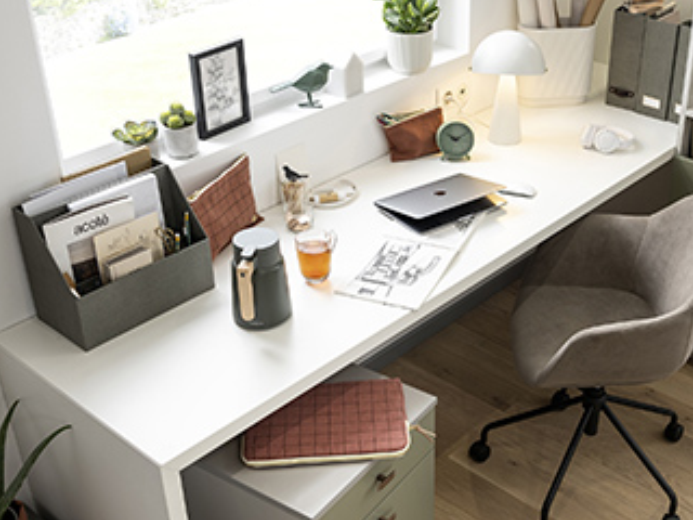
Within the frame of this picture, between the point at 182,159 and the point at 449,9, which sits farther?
the point at 449,9

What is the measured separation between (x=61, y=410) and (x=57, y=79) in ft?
2.49

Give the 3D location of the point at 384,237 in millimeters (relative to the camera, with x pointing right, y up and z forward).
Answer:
(98, 57, 2531)

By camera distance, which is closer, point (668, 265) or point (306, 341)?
point (306, 341)

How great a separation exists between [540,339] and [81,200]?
46.8 inches

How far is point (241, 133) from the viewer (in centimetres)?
258

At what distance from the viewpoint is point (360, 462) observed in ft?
6.86

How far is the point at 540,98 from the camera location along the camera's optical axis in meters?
3.19

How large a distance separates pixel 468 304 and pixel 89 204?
1672mm

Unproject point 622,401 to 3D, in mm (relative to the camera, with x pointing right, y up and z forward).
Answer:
(798, -411, 2801)

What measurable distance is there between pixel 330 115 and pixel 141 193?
66cm

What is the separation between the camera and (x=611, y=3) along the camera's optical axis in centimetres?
338

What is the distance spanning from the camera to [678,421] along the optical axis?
2951 mm

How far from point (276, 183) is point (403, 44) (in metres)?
0.59

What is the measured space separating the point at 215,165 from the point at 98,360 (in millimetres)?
615

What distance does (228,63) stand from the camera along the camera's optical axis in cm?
249

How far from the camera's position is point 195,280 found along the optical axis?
2302mm

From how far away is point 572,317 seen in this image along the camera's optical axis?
8.75ft

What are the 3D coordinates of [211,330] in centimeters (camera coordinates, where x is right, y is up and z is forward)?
(-29, -15, 220)

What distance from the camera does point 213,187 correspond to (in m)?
2.42

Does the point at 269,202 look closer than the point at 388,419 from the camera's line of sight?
No
